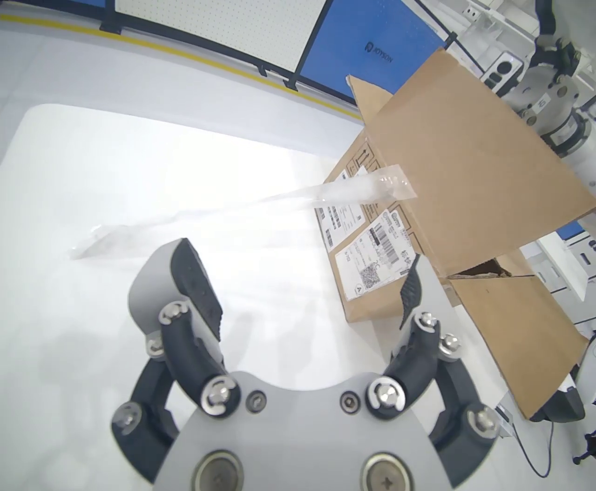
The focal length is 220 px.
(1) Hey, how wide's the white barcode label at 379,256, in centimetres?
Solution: around 8.1 cm
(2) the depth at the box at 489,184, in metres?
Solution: around 0.202 m
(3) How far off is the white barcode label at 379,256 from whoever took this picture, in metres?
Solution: around 0.303 m
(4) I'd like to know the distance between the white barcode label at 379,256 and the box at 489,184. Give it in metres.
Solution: around 0.143 m
